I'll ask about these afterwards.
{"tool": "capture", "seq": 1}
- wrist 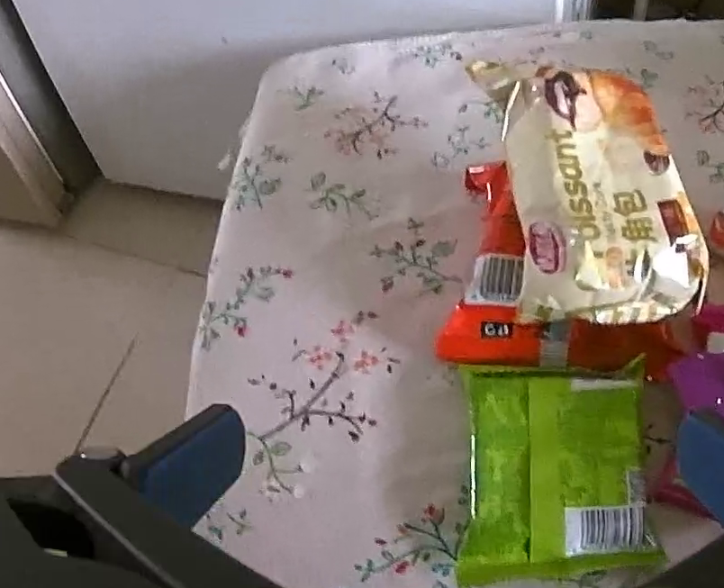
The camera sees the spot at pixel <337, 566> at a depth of 221 mm.
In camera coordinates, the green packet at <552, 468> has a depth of 215 mm.
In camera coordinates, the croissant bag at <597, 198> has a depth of 212 mm.
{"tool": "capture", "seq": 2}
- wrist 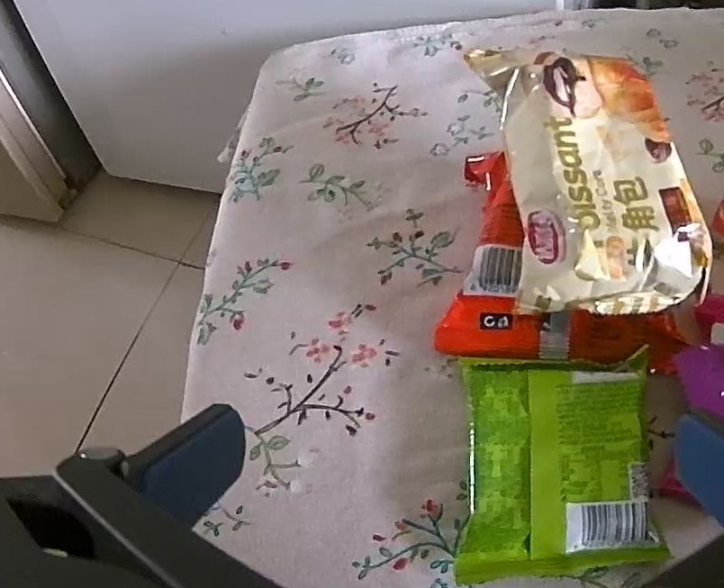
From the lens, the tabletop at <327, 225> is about 307 mm away.
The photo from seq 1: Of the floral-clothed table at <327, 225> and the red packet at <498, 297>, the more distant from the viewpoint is the floral-clothed table.
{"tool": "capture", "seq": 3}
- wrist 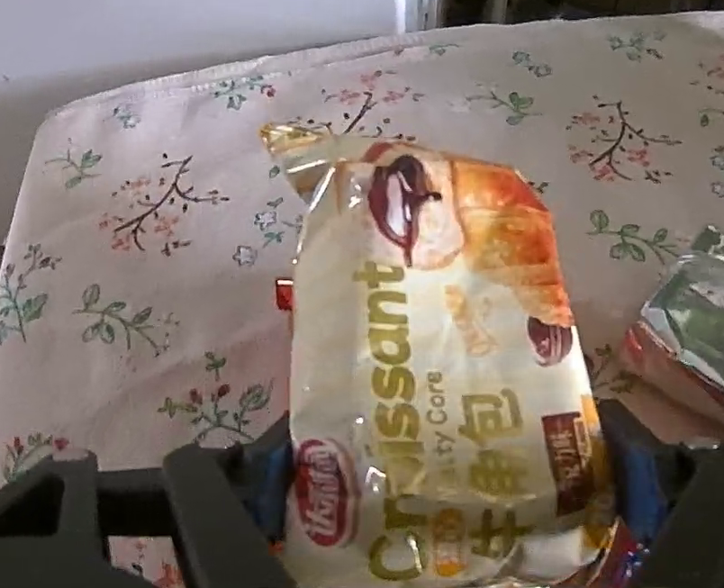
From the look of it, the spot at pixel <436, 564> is 111 mm from the camera.
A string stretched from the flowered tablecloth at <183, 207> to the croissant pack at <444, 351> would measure 170 mm.
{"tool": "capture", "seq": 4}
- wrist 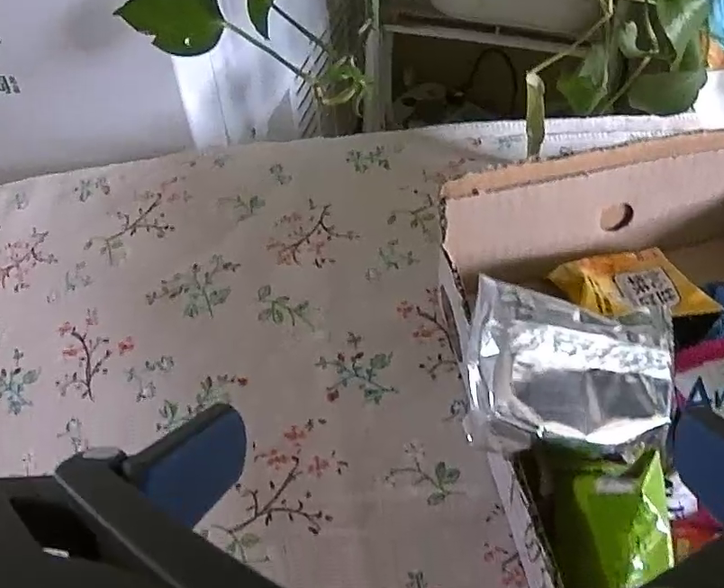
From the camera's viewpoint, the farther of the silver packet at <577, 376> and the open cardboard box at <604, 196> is the open cardboard box.
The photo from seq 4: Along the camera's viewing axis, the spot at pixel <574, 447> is 222 mm out.
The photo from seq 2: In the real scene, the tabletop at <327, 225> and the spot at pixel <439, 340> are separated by 90 mm, point to point.
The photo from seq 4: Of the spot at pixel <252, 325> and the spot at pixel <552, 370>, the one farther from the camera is the spot at pixel <252, 325>.
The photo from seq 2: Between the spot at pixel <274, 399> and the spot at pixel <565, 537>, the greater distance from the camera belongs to the spot at pixel <274, 399>.
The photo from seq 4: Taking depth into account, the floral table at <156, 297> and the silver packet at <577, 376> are 247 mm apart.
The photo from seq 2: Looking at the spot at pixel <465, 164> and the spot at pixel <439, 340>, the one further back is the spot at pixel <465, 164>.
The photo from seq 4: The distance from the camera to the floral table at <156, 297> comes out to 377 mm.
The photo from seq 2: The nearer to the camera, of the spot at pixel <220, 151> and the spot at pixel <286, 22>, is the spot at pixel <286, 22>.
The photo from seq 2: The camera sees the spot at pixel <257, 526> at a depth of 230 mm.
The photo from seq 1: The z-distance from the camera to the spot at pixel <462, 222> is 302 mm.
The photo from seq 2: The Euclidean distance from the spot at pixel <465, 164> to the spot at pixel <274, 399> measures 144 mm.
